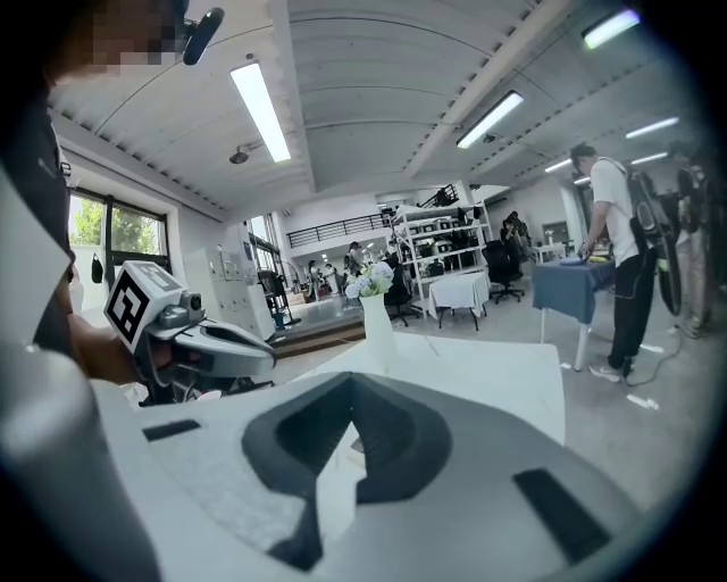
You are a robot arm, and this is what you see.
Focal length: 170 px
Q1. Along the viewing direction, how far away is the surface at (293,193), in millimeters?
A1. 2817

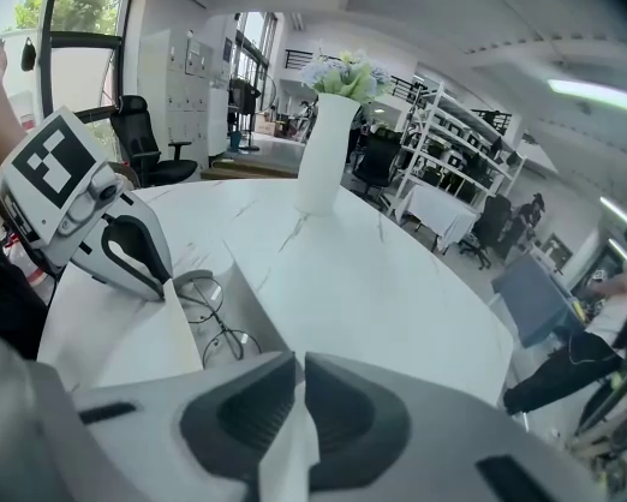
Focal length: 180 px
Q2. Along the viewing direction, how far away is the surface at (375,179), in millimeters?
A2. 2474

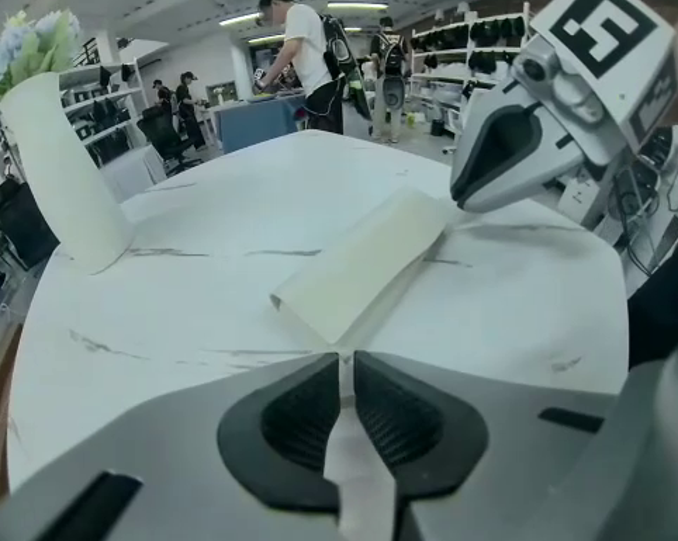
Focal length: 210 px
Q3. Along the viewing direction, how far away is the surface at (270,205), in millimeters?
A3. 254

